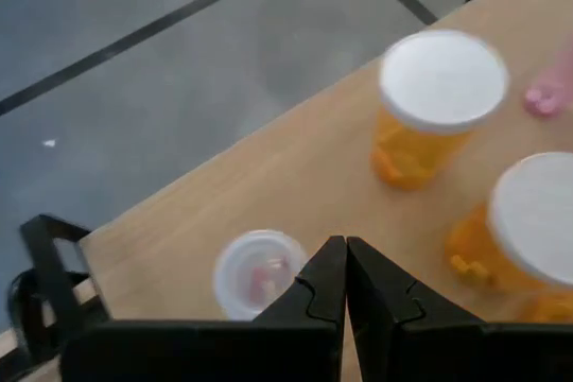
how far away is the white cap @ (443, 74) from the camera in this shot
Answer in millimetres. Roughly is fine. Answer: About 124 millimeters
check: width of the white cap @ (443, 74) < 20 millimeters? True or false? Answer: False
